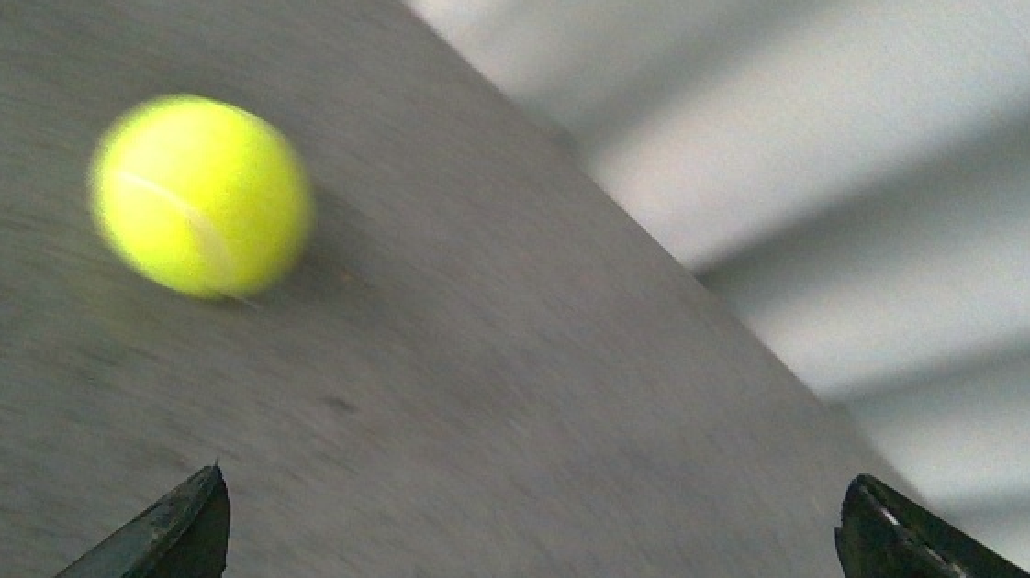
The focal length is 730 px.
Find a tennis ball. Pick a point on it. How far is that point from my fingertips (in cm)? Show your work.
Where the fingertips would meet: pixel (520, 492), depth ≈ 10.0 cm
Tennis ball: pixel (199, 186), depth ≈ 24.2 cm
Forward = object depth - fingertip depth = 24.2 - 10.0 = 14.2 cm
Right of the fingertips ≈ -9.6 cm
Down from the fingertips ≈ -7.0 cm
Distance = √(forward² + right² + down²) = √(14.2² + (-9.6)² + (-7.0)²) = 18.5 cm
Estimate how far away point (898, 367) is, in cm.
48.7
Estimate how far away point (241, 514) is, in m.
0.270
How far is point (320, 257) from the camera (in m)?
0.336
